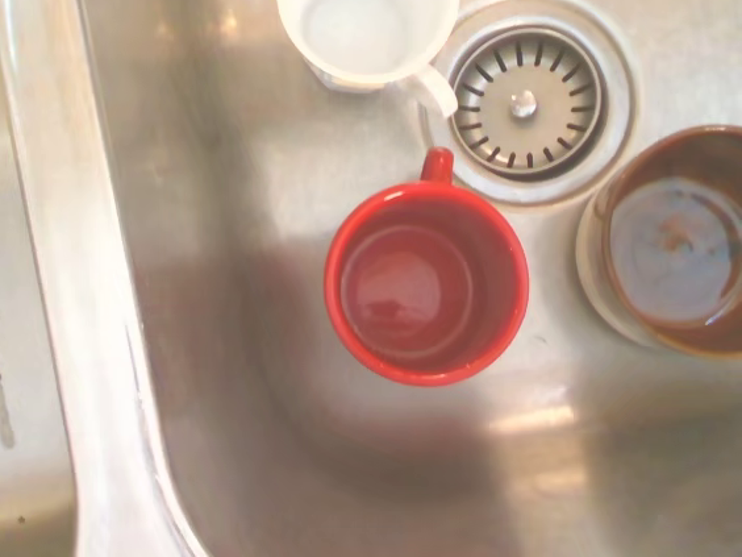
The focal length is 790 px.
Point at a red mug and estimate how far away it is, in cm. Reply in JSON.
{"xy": [424, 270], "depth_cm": 45.0}
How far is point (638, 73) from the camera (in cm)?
45.0
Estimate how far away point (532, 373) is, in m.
0.448
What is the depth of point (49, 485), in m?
0.456
